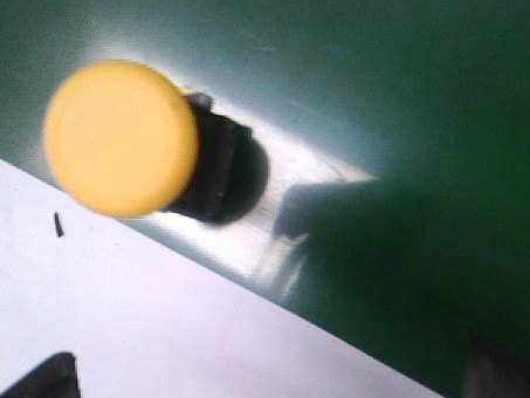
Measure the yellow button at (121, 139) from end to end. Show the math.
Actual size ≈ 3.0 cm
Opposite edges: (121, 61), (121, 217)
Size in pixels = 217 - 61 = 156 px
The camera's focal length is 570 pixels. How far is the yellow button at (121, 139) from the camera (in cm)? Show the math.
Distance = focal length · actual size / size in pixels = 570 · 3.0 / 156 = 11.0 cm
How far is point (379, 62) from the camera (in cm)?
20.3
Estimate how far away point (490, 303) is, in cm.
20.3
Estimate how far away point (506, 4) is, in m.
0.197
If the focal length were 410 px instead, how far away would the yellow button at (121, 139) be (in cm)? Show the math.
Distance = focal length · actual size / size in pixels = 410 · 3.0 / 156 = 7.9 cm
